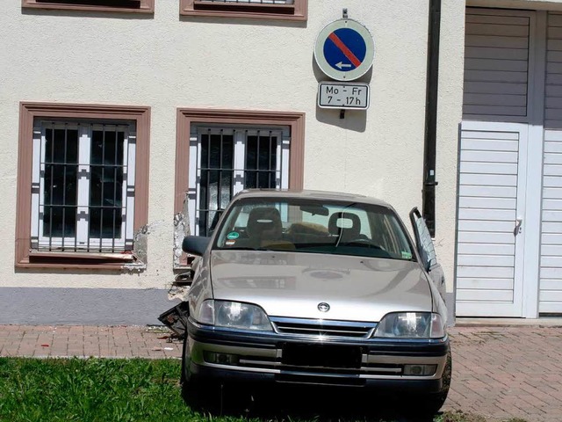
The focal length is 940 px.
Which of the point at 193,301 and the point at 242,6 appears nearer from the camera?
the point at 193,301

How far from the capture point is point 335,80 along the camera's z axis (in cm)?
1053

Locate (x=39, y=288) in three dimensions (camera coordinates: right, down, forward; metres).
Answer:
(-2.63, 0.84, 10.22)

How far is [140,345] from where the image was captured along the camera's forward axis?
9211mm

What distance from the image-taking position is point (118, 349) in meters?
8.88

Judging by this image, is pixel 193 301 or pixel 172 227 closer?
pixel 193 301

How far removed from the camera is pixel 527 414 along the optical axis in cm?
698

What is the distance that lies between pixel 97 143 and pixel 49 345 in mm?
2542

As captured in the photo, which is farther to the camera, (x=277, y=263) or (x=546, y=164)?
(x=546, y=164)

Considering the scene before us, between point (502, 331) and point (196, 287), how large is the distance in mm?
5385

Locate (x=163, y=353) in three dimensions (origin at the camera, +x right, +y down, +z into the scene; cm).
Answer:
(-109, 132, 872)

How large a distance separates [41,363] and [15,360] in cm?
33

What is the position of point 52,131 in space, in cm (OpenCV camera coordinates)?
(-254, -88, 1045)

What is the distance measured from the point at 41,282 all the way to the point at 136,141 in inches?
72.8

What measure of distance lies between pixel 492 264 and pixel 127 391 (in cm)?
593

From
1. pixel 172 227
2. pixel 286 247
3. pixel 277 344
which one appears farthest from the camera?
pixel 172 227

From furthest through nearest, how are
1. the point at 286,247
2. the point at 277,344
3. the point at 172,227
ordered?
the point at 172,227 → the point at 286,247 → the point at 277,344

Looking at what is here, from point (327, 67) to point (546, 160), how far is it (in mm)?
3064

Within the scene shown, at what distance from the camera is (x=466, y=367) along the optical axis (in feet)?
28.4

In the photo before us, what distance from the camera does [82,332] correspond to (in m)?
9.87

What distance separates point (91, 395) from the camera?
6574 mm

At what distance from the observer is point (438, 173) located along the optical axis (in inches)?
424

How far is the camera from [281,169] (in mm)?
10695
